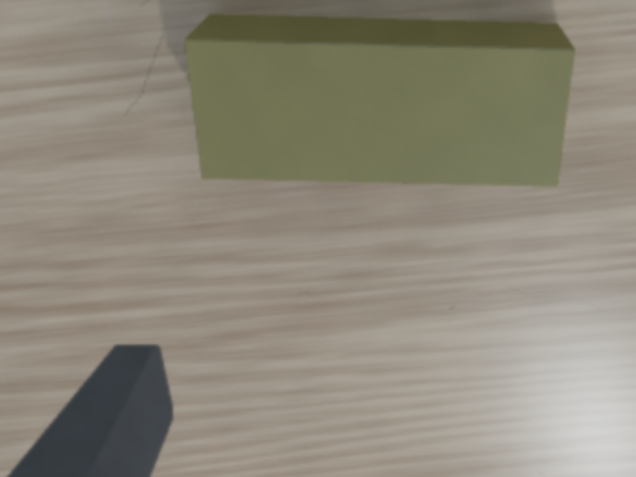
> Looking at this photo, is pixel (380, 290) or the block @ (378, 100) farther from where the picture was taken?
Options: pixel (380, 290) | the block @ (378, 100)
pixel (380, 290)
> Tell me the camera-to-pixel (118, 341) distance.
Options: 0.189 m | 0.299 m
0.299 m
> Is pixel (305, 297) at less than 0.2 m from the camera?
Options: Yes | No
No
